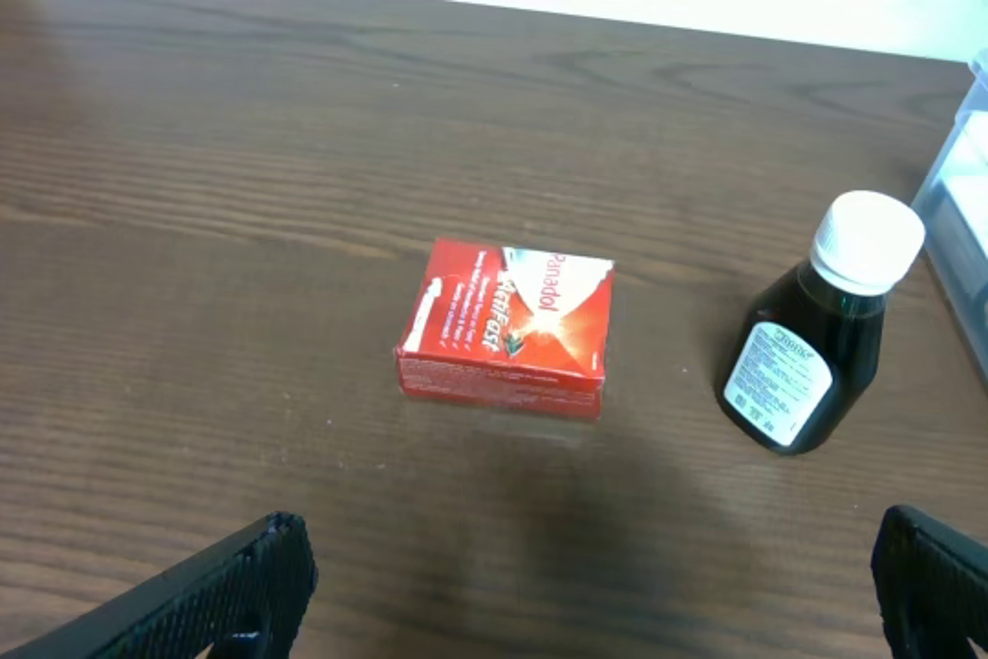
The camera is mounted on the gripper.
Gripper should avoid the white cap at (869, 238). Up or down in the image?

Down

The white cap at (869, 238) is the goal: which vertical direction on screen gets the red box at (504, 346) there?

Up

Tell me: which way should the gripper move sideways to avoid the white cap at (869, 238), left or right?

Left

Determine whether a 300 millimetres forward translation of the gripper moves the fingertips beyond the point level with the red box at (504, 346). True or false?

True

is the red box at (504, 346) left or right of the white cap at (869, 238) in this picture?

Left

